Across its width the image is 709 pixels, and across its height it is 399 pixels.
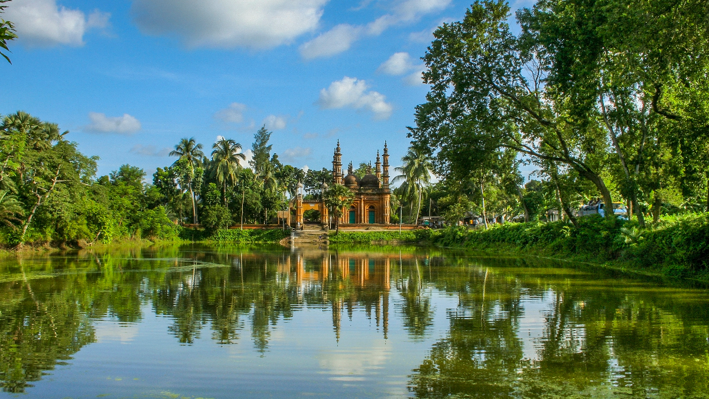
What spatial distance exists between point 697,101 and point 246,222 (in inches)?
2114

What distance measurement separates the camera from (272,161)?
73.9 metres

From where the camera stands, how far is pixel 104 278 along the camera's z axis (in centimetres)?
1617

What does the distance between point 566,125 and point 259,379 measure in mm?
19075

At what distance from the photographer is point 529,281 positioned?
15641 mm

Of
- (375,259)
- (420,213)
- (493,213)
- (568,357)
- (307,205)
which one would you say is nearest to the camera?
(568,357)

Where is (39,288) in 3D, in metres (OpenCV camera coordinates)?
(-8.06, 2.28, 13.46)

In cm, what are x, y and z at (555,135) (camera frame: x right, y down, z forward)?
(824, -262, 2162)

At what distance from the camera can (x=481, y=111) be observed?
20859 mm

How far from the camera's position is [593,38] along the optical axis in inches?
643

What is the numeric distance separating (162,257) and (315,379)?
78.4ft

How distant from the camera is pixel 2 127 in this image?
32.1 meters

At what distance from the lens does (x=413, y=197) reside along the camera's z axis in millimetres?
62938

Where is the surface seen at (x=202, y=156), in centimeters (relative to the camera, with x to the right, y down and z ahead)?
(-1769, -497, 6147)

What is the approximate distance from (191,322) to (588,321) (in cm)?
698

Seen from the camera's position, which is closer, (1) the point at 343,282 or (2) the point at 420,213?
(1) the point at 343,282

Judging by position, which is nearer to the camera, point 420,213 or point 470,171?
point 470,171

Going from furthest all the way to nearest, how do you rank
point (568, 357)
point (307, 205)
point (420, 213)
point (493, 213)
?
point (420, 213) → point (307, 205) → point (493, 213) → point (568, 357)

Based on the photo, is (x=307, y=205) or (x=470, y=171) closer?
(x=470, y=171)

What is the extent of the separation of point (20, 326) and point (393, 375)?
21.2ft

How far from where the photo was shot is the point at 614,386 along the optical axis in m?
5.68

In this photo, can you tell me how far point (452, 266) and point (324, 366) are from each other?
623 inches

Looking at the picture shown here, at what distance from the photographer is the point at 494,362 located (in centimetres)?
666
